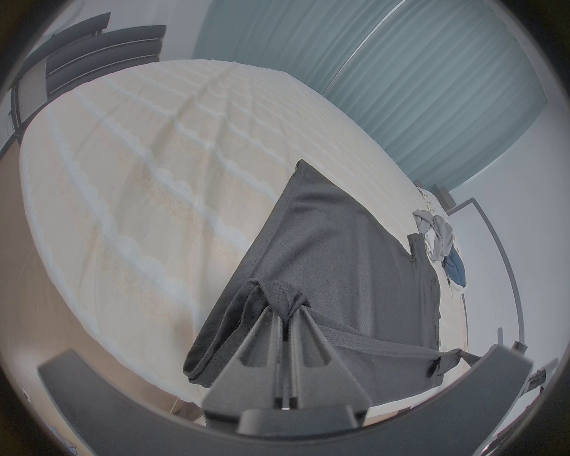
> Tell me: pixel (x=210, y=178) or pixel (x=249, y=169), which is nearer the camera? Use a full sentence.
Looking at pixel (x=210, y=178) and pixel (x=249, y=169), what sits nearer the lens is pixel (x=210, y=178).
> Tell me: pixel (x=384, y=316) or pixel (x=208, y=179), which is nearer the camera? Use a full sentence.
Looking at pixel (x=384, y=316) and pixel (x=208, y=179), what sits nearer the lens is pixel (x=208, y=179).
> Tell me: pixel (x=160, y=271) or pixel (x=256, y=190), which is nearer the camera? Use a full sentence.
Looking at pixel (x=160, y=271) and pixel (x=256, y=190), what sits nearer the lens is pixel (x=160, y=271).
> What's the camera depth reading for pixel (x=238, y=139)? Use a full sentence.
Relative to the camera, pixel (x=238, y=139) sits at a depth of 21 cm.
